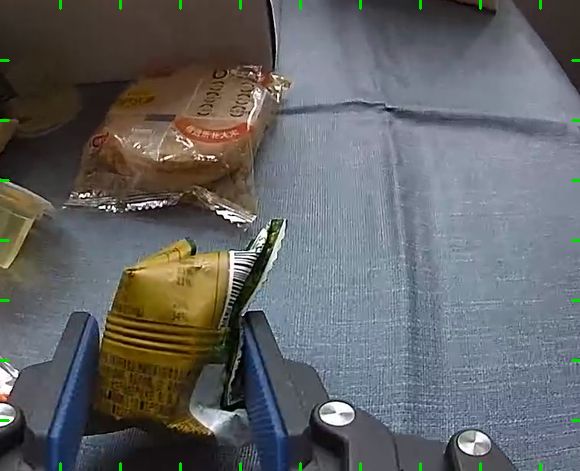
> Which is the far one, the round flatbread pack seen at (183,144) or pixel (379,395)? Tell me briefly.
The farther one is the round flatbread pack seen at (183,144).
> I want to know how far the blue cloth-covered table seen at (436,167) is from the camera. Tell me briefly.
19 cm from the camera.
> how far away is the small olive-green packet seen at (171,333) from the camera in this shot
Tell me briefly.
10 cm.
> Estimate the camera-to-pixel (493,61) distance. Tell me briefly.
24 cm.
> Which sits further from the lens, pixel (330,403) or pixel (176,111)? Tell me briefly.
That's pixel (176,111).
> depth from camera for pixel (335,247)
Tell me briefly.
Pixel (335,247) sits about 17 cm away.
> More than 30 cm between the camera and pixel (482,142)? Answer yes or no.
No.
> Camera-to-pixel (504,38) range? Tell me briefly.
The depth is 26 cm.
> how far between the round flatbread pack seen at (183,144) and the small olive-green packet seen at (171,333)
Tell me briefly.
That's roughly 10 cm.
